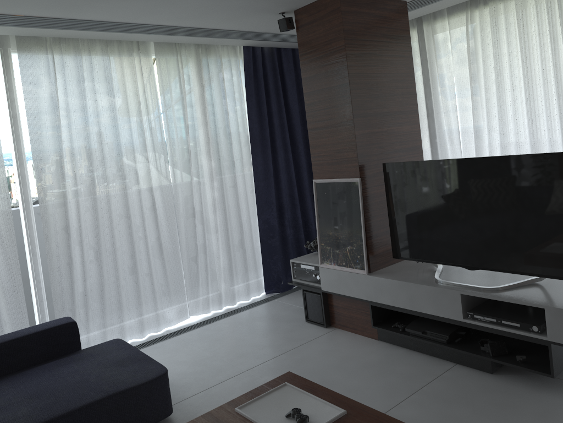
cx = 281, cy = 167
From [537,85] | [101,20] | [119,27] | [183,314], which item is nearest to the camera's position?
[101,20]

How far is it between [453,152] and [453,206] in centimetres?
159

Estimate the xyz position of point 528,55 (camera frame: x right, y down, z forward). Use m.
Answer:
(2.00, -0.91, 3.94)

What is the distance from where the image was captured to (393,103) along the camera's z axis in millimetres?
3794

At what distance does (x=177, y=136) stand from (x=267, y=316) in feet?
6.04

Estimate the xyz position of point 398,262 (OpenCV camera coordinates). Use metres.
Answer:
(0.90, 0.73, 3.74)

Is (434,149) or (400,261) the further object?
(434,149)

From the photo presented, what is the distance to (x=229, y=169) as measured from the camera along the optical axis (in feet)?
15.7

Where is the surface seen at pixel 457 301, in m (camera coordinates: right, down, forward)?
(1.07, 0.81, 2.95)

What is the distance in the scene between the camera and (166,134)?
14.5ft

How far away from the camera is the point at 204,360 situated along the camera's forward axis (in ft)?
11.8

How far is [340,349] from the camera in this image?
350 cm

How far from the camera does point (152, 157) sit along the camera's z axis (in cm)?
431

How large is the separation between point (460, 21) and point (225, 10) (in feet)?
7.15

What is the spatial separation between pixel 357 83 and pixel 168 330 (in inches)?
106

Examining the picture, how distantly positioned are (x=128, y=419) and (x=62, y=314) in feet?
4.87

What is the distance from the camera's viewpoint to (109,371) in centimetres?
285

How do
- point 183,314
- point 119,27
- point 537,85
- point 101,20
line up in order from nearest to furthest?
point 101,20, point 119,27, point 537,85, point 183,314

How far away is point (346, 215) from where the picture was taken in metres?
3.64

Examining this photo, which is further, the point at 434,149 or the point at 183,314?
the point at 434,149

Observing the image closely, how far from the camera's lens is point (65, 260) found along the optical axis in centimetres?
381

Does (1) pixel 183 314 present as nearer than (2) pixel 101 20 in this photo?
No

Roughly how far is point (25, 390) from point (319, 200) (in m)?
2.30
